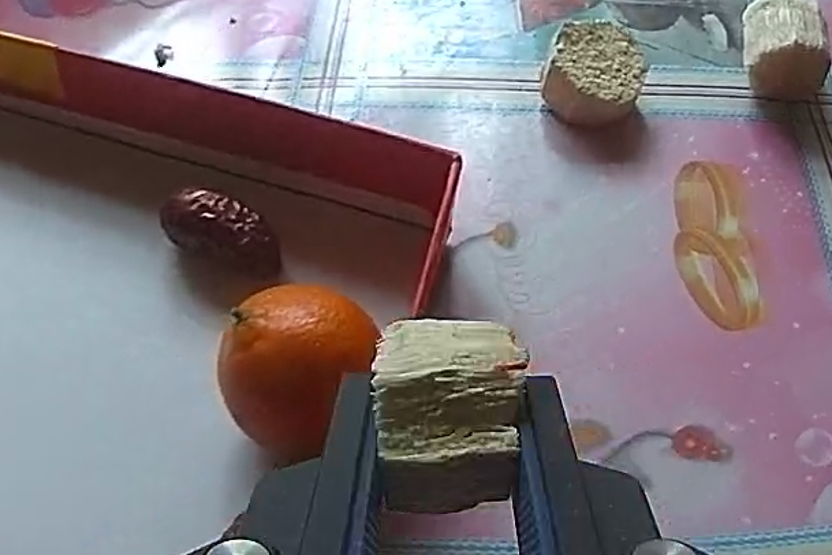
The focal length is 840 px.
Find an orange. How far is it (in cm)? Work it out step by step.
Pixel: (288, 345)
Edges: (245, 432), (331, 289)
Size in the image = √((331 - 245)² + (432 - 289)²) = 167 px
Real size ≈ 3.3 cm
Distance = focal length × real size / size in the image = 840 × 3.3 / 167 = 16.6 cm
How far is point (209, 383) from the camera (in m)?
0.18
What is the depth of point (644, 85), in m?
0.25
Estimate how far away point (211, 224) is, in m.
0.19
